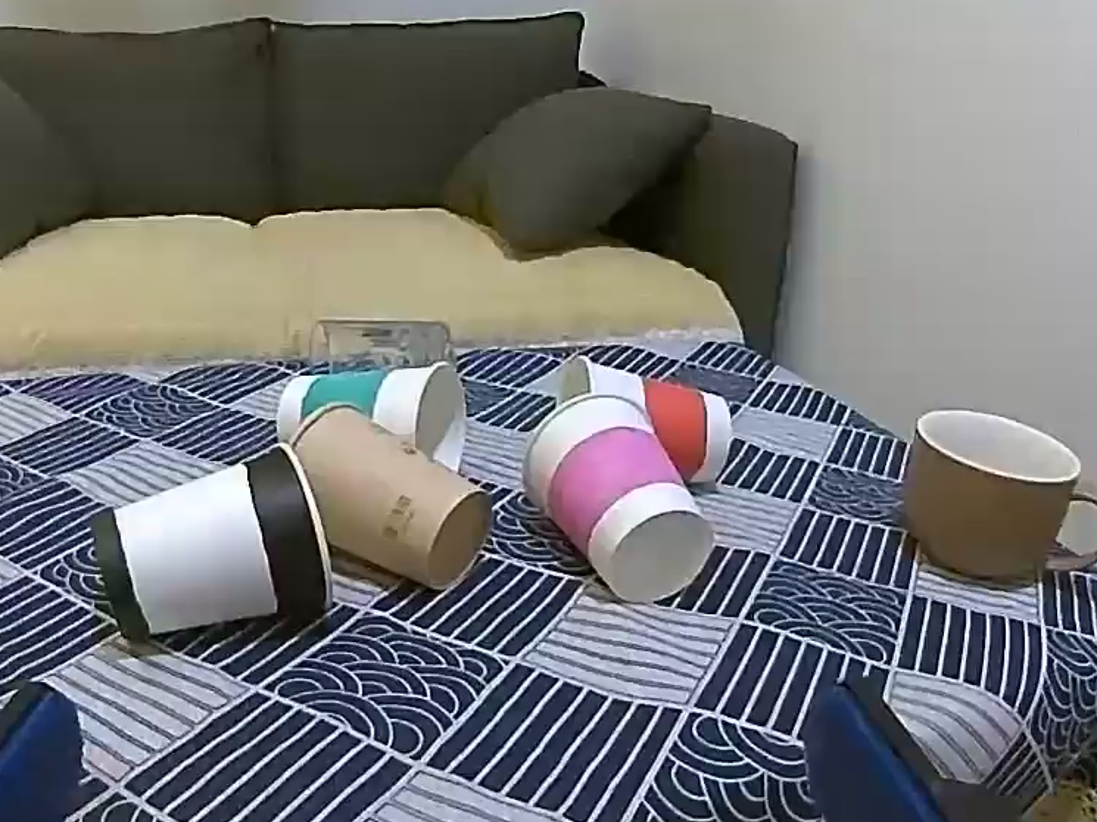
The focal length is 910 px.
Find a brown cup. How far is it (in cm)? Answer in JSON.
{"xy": [395, 507], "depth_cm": 40.2}
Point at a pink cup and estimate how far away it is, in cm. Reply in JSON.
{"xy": [616, 507], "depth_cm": 40.2}
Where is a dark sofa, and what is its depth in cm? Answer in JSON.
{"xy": [270, 190], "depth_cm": 144.1}
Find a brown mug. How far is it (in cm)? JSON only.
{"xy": [999, 492], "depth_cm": 40.1}
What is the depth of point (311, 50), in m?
1.40
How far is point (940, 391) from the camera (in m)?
0.92
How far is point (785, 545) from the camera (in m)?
0.47
